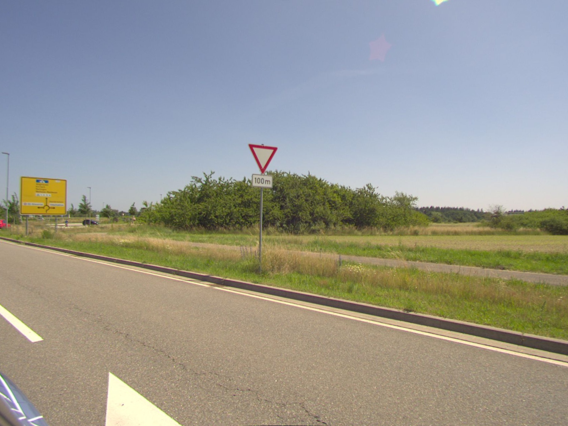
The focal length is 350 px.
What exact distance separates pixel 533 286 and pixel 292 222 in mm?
35363

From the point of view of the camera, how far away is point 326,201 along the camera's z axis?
156 ft

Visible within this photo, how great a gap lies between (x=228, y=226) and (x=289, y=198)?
10.5 meters

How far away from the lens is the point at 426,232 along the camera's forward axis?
48603mm

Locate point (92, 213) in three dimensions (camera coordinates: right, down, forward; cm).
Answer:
(-3145, 7, 5852)

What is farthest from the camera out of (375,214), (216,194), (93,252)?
(375,214)

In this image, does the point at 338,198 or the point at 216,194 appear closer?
the point at 216,194

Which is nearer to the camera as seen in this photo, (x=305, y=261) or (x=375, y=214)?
(x=305, y=261)

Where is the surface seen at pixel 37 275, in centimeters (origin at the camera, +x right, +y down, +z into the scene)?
(-680, 167, 985)

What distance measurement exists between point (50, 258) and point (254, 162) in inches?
438

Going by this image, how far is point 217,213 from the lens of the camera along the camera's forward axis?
133ft

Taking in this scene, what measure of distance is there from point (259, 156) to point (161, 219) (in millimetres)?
34912

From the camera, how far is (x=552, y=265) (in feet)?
36.5

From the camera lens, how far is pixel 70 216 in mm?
30822

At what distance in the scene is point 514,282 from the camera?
8431 mm

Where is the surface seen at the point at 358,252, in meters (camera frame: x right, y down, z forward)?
(3.29, 1.72, 15.71)

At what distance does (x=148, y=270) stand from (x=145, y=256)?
3814mm

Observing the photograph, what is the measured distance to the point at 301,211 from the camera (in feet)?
143

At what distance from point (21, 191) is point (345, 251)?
2726 centimetres

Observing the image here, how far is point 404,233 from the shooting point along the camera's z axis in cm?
4730

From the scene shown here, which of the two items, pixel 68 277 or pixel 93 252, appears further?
pixel 93 252

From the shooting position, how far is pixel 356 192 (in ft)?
172

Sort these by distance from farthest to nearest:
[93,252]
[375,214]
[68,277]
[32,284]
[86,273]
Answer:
[375,214] > [93,252] > [86,273] > [68,277] > [32,284]
